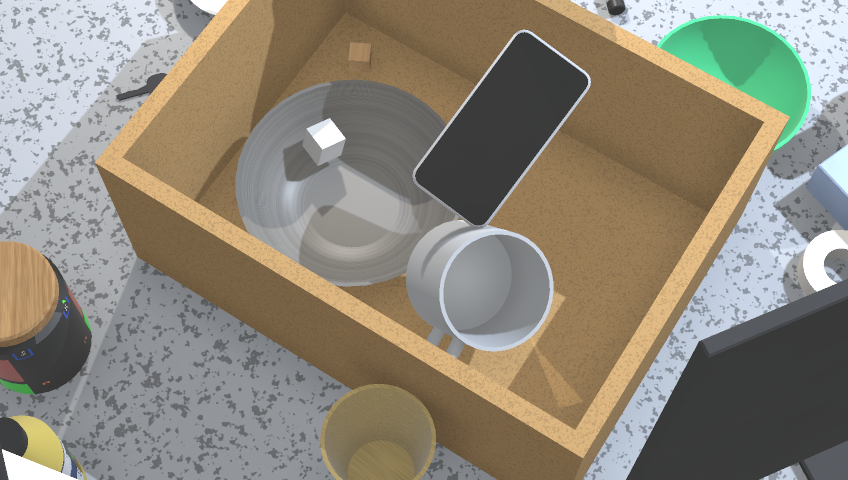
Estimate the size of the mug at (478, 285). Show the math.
Actual size ≈ 11.2 cm
Opposite edges: (409, 297), (551, 273)
Apparent size = √((551 − 409)² + (297 − 273)²) = 144 px
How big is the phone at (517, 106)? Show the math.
Actual size ≈ 14.0 cm
Opposite edges: (444, 205), (558, 52)
Apparent size = √((558 − 444)² + (205 − 52)²) = 191 px
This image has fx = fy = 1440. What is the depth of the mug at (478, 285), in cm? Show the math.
Depth = focal length × actual size / apparent size = 1440 × 11.2 / 144 = 112.0 cm
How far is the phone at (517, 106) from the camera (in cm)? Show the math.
Depth = focal length × actual size / apparent size = 1440 × 14.0 / 191 = 105.5 cm
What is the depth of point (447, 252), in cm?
104.9
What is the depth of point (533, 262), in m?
1.083
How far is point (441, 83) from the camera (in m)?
1.240
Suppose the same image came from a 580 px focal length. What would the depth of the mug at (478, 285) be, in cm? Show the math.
Depth = focal length × actual size / apparent size = 580 × 11.2 / 144 = 45.1 cm
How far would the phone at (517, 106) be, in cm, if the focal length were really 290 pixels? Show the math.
Depth = focal length × actual size / apparent size = 290 × 14.0 / 191 = 21.3 cm
